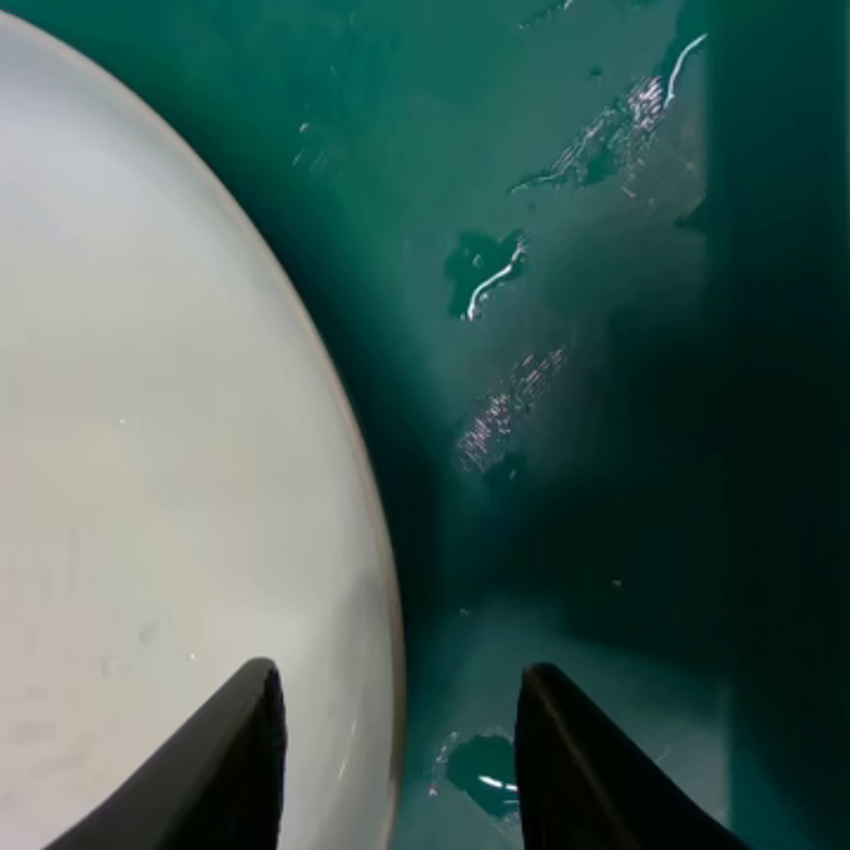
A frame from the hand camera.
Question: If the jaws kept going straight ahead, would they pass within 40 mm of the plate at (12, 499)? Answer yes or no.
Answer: no

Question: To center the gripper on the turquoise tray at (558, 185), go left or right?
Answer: right

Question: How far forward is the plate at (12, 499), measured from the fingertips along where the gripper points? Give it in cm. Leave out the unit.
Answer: 4.0

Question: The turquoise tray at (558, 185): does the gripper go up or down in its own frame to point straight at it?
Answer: up

